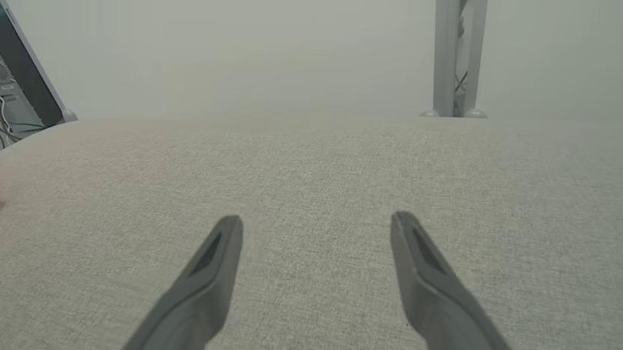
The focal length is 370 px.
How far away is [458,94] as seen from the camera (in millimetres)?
643

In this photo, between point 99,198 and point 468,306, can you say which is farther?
point 99,198

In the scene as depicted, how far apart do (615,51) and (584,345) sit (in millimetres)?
540

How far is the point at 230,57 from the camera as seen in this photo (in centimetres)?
74.4

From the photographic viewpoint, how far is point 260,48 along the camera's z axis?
70.9 cm

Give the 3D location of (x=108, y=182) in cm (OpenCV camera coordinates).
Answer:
(-19.1, 0.7, 34.5)

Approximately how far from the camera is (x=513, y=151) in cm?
29.3

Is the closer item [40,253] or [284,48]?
[40,253]

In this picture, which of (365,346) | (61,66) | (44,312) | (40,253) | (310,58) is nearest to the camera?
(365,346)

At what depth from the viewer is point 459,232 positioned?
22.0 cm

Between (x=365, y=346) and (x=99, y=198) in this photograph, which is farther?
(x=99, y=198)

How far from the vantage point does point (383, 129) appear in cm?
36.8

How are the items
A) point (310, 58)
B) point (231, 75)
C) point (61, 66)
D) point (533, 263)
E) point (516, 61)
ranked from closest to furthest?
1. point (533, 263)
2. point (516, 61)
3. point (310, 58)
4. point (231, 75)
5. point (61, 66)

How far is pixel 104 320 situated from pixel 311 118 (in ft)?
0.939

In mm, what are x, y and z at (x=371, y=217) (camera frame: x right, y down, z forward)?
(40, 28, 244)

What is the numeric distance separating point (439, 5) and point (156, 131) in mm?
451

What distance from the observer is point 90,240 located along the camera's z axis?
0.897 feet

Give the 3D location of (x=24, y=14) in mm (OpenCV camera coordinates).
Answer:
(-677, -379, 864)

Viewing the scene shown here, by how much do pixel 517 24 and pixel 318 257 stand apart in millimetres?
519

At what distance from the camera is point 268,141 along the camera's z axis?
37.2 centimetres

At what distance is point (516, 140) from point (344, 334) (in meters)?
0.230

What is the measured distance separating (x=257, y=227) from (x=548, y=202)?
19.1cm

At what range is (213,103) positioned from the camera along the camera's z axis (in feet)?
2.705
